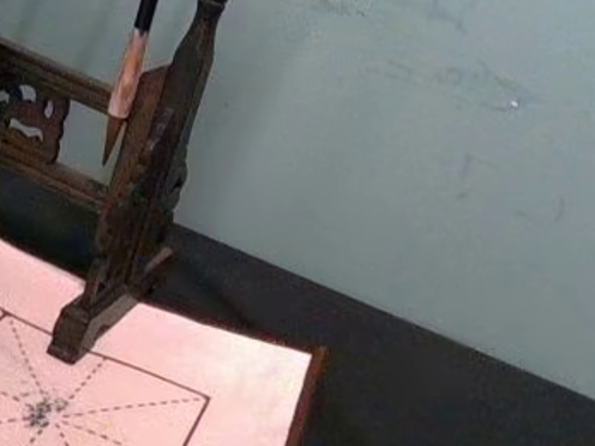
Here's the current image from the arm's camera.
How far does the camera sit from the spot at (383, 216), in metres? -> about 0.429 m
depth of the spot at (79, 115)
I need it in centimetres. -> about 42.6 cm
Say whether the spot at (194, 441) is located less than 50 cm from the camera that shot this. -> yep
